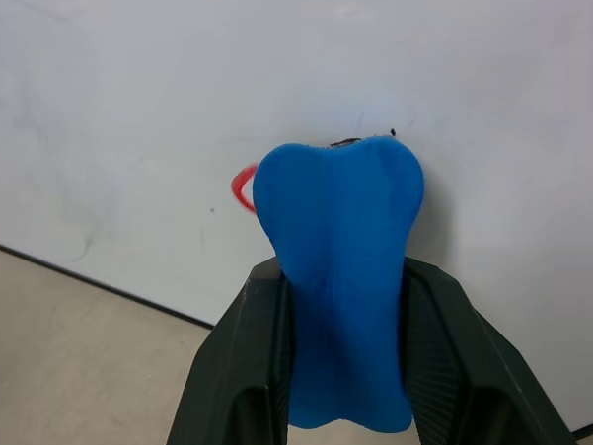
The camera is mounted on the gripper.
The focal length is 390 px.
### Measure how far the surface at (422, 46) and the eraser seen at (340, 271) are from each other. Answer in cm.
around 5.0 centimetres

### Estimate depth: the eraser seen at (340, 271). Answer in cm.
around 8.1 centimetres

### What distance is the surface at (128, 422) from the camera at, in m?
around 0.156 metres

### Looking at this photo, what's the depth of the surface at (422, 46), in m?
around 0.081 metres

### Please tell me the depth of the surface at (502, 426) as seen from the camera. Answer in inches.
around 2.3 inches

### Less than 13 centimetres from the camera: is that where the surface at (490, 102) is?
yep

